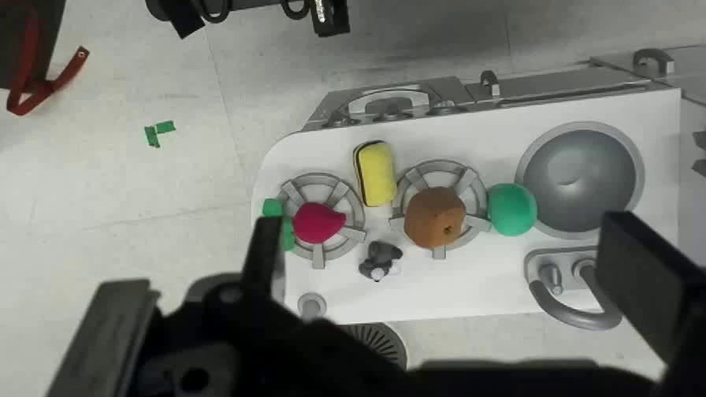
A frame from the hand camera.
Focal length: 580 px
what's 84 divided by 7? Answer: 84 divided by 7 is 12.
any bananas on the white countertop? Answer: no, none visible
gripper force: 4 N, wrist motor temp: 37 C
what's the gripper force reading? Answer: The gripper force reads 4 N.
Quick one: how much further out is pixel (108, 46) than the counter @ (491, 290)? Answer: 36.9cm
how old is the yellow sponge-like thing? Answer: can't tell from a photo
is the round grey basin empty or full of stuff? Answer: It looks empty.
